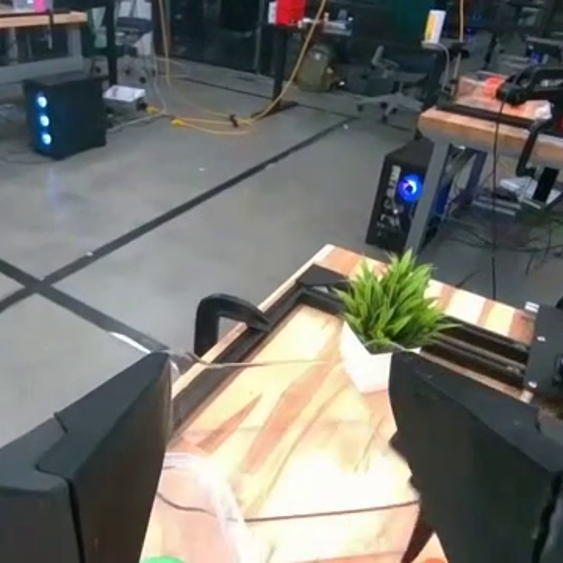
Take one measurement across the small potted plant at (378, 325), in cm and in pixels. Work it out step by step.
Actual span ≈ 11.1 cm
Edges: (341, 337), (437, 307)
Span in pixels = √((437 − 341)² + (337 − 307)²) = 101 px
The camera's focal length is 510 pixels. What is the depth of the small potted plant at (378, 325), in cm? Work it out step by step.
Distance from the camera = focal length × actual span ÷ span in pixels = 510 × 11.1 ÷ 101 = 56.0 cm
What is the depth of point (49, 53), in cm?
348.1
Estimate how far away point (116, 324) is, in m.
1.993
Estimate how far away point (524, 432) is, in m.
0.069
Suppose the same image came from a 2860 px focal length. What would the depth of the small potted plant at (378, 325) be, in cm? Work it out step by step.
Distance from the camera = focal length × actual span ÷ span in pixels = 2860 × 11.1 ÷ 101 = 314.3 cm
